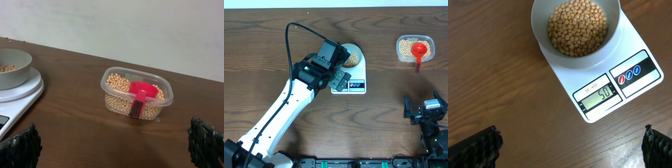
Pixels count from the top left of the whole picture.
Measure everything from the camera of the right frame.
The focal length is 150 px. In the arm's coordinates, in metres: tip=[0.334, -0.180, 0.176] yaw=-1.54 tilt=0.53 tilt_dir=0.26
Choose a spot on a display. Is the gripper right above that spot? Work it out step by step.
Display: pixel (599, 95)
Spot straight below the gripper: (585, 110)
Offset right in the picture ≈ 0.023 m
Offset up in the picture ≈ 0.025 m
Picture right, in the arm's axes = (cos(yaw), sin(yaw)) = (cos(-1.54), sin(-1.54)) = (0.031, -1.000)
Picture up, in the arm's axes = (-sin(yaw), cos(yaw)) = (1.000, 0.031)
Move = offset right × picture right + offset up × picture up = 0.023 × (0.031, -1.000) + 0.025 × (1.000, 0.031) = (0.026, -0.022) m
New position = tip + move = (0.334, -0.180) + (0.026, -0.022) = (0.360, -0.202) m
Length of the move = √(0.026² + (-0.022)²) = 0.034 m
Lined up (within 0.02 m)? 0.034 ≥ 0.02, so no
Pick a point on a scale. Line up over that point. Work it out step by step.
Scale: pixel (574, 78)
Spot straight below the gripper: (585, 110)
Offset right in the picture ≈ -0.018 m
Offset up in the picture ≈ 0.053 m
Picture right, in the arm's axes = (cos(yaw), sin(yaw)) = (cos(-1.54), sin(-1.54)) = (0.031, -1.000)
Picture up, in the arm's axes = (-sin(yaw), cos(yaw)) = (1.000, 0.031)
Move = offset right × picture right + offset up × picture up = -0.018 × (0.031, -1.000) + 0.053 × (1.000, 0.031) = (0.052, 0.020) m
New position = tip + move = (0.334, -0.180) + (0.052, 0.020) = (0.386, -0.160) m
Length of the move = √(0.052² + 0.020²) = 0.056 m
Already lined up (within 0.02 m)? 0.056 ≥ 0.02, so no
